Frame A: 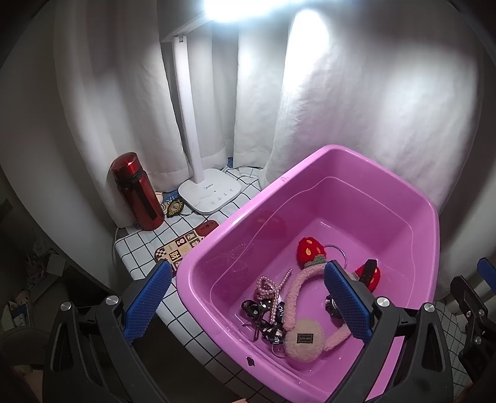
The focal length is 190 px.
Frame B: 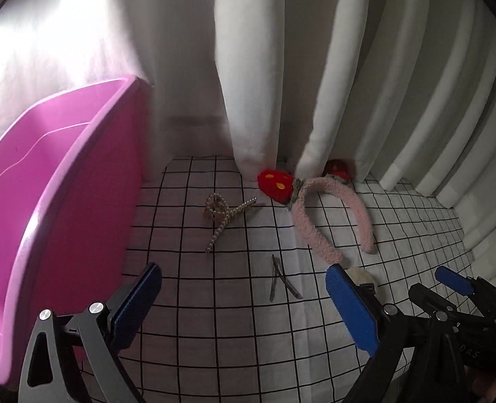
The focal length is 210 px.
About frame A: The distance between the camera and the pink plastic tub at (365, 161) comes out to 29.6cm.
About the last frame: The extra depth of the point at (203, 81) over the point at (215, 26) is 8.8cm.
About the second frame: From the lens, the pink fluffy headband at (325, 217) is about 34.8cm away.
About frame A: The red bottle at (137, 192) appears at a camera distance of 34.3cm.
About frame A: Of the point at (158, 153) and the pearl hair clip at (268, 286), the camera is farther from the point at (158, 153).
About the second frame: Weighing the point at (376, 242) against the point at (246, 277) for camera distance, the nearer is the point at (246, 277).
